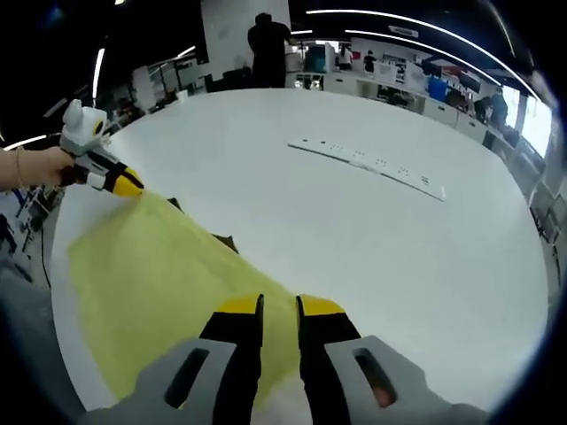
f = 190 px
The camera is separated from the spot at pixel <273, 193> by 24.2 cm.
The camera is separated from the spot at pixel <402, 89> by 130.8 cm.
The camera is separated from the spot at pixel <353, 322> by 12.5 cm.
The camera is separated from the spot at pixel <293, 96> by 65.5 cm.
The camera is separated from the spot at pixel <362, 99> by 62.9 cm.
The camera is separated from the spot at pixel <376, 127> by 38.9 cm.
